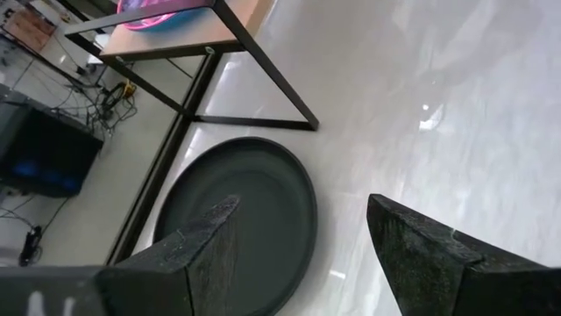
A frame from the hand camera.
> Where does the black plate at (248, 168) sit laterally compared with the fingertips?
Left by 5.0 cm.
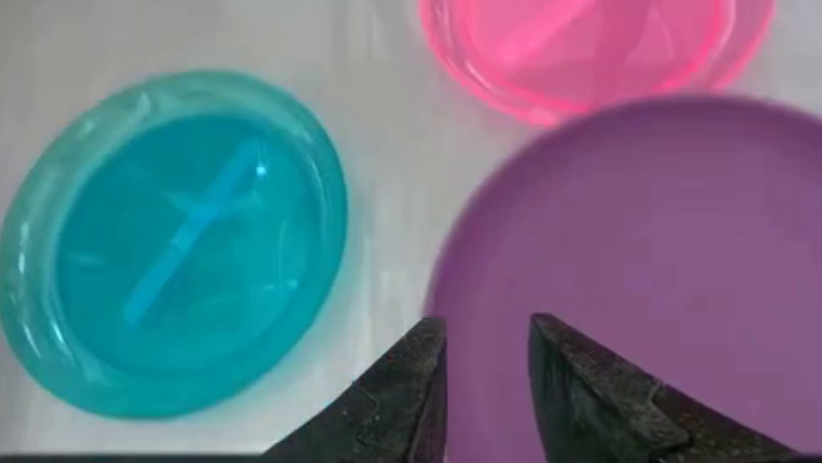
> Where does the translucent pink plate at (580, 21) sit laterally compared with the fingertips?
Right by 5.6 cm.
